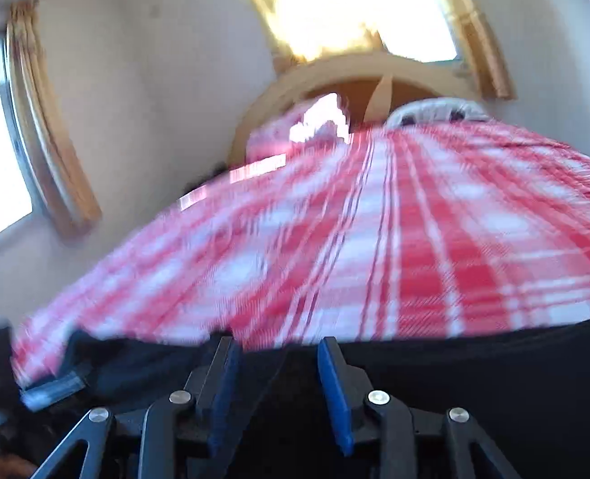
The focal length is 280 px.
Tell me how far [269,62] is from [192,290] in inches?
73.79

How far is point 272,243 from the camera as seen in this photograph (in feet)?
1.351

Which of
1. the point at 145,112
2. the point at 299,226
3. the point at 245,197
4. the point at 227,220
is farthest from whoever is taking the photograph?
the point at 145,112

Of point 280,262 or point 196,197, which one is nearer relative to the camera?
point 280,262

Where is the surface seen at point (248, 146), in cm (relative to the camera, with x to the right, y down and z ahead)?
(-25.9, -54.2, 152.0)

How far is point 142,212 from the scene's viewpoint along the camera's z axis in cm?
176.2

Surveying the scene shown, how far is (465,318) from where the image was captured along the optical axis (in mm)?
141

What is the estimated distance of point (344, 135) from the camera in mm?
1346

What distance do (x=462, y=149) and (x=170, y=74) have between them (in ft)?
7.243

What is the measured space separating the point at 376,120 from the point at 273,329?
1.761 meters

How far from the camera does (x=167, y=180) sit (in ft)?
6.660

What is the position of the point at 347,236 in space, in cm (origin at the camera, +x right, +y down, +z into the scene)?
(6.6, -0.4, 35.0)

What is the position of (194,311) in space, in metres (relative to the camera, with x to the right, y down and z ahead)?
(-0.116, 0.083, 0.300)

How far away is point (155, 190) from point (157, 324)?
1.909 metres

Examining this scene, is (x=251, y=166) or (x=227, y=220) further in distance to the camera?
(x=251, y=166)

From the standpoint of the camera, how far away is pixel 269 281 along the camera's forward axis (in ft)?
1.013

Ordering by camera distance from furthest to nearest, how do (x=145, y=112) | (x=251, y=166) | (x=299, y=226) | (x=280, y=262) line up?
(x=145, y=112) > (x=251, y=166) > (x=299, y=226) > (x=280, y=262)

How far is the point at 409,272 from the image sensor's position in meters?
0.207

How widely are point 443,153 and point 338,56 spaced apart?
129.0cm

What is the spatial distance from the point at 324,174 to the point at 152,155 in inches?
68.86

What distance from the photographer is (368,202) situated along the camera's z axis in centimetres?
44.8

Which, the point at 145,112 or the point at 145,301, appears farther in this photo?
the point at 145,112

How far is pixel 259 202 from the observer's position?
61.0cm
